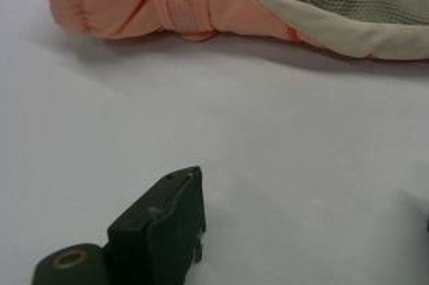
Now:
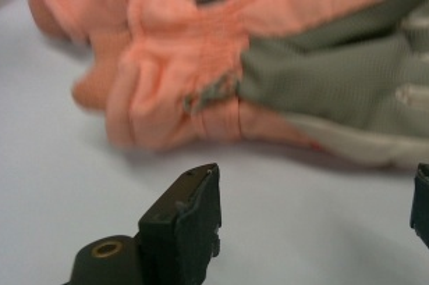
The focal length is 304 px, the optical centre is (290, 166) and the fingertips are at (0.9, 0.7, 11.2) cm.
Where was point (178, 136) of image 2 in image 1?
[138, 23]
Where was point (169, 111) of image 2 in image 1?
out of view
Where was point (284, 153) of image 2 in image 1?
[259, 50]
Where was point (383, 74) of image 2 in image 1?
out of view
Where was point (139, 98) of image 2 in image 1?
out of view
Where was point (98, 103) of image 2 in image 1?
out of view
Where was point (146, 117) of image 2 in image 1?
out of view
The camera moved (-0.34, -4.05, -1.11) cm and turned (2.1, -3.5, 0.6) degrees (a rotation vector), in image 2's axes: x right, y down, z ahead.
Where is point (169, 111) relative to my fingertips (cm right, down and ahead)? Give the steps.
In image 1: out of view, so can't triangulate
Depth by eye: about 14.5 cm
Right of the camera = (x - centre x) * depth / focal length = (169 - 290) * 14.5 / 304 = -5.8 cm
Down from the camera = (y - centre y) * depth / focal length = (111 - 166) * 14.5 / 304 = -2.6 cm
From the fingertips = (right, down, depth) - fingertips = (-5.8, -2.6, 14.5) - (0.9, 0.7, 11.2) = (-6.7, -3.3, 3.3) cm
Between the fingers? no
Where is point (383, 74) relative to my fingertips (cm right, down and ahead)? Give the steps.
In image 1: out of view, so can't triangulate
Depth by eye: about 13.1 cm
Right of the camera = (x - centre x) * depth / focal length = (383 - 290) * 13.1 / 304 = 4.0 cm
Down from the camera = (y - centre y) * depth / focal length = (74 - 166) * 13.1 / 304 = -4.0 cm
From the fingertips = (right, down, depth) - fingertips = (4.0, -4.0, 13.1) - (0.9, 0.7, 11.2) = (3.1, -4.7, 1.9) cm
Between the fingers? no
